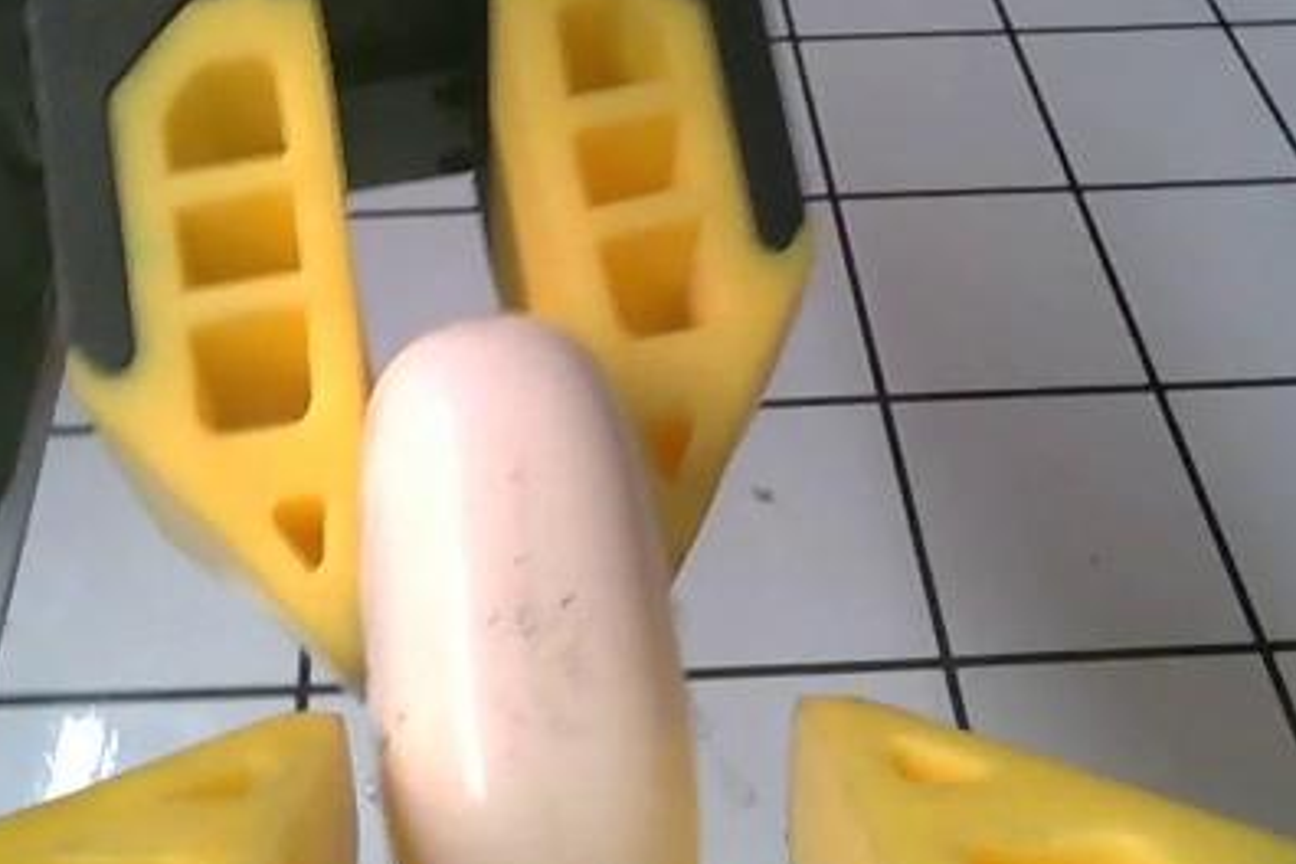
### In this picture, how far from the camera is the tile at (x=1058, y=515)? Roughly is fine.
0.43m

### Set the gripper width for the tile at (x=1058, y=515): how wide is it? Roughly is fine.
0.09m

